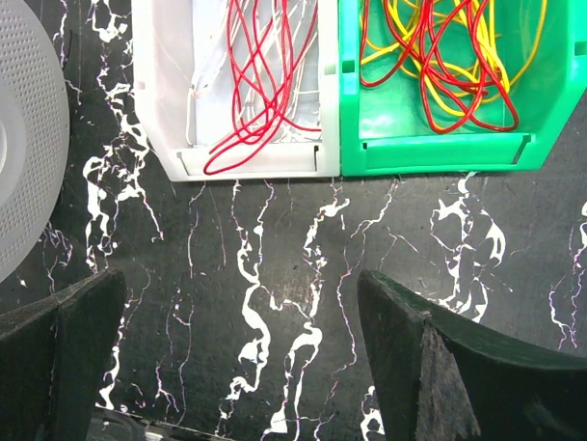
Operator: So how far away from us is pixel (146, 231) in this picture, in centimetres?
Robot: 33.2
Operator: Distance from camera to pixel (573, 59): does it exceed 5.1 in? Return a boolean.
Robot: true
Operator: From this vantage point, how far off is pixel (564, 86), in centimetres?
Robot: 22.2
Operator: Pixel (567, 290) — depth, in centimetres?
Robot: 29.9
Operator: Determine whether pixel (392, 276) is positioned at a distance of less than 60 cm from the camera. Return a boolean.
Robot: true
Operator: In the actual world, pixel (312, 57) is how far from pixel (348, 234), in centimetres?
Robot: 12.9
